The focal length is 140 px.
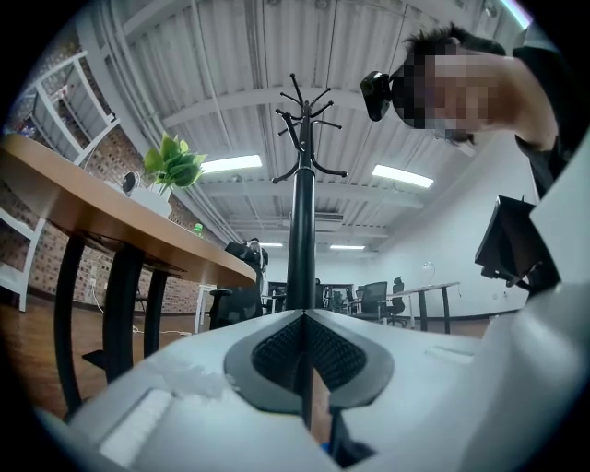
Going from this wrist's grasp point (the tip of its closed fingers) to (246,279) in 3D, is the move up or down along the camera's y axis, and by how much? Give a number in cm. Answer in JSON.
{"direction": "down", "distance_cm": 4.8}

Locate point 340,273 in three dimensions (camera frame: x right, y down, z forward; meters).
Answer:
(1.397, 1.152, 4.791)

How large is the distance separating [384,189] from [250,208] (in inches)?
137.55

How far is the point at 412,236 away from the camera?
3.212 metres

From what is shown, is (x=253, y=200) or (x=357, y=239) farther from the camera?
(x=357, y=239)

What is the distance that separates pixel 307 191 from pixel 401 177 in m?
2.332

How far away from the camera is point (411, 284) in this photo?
119.00 inches

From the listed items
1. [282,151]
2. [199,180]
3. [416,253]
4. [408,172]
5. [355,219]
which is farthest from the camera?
[355,219]

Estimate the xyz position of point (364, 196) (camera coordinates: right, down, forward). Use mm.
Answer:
(1362, -958, 2776)

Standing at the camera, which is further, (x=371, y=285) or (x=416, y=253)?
(x=416, y=253)

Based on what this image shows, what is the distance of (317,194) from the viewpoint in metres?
2.858

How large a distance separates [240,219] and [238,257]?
300.4 cm

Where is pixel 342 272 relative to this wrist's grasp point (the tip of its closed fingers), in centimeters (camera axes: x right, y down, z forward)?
(146.1, 107.1, 469.8)

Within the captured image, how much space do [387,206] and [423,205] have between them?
946mm

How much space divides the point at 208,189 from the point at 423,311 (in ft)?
14.978

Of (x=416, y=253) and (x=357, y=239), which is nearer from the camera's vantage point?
(x=416, y=253)

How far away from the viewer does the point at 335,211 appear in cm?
378.4

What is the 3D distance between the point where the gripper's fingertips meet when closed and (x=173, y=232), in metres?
0.170

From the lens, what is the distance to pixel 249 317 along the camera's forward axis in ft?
3.746

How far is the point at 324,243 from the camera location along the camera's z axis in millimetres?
5086

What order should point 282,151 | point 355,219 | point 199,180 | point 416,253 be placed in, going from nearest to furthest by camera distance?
1. point 282,151
2. point 199,180
3. point 416,253
4. point 355,219

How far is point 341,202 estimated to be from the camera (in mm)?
3410

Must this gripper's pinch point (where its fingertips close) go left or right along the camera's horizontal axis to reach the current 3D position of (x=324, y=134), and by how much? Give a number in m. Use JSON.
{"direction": "right", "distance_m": 0.353}

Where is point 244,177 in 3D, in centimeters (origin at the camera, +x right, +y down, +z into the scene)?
(-121.9, -137.3, 271.7)

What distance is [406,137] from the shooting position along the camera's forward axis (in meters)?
1.697

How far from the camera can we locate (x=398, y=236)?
3.812m

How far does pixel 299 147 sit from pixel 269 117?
2.113 metres
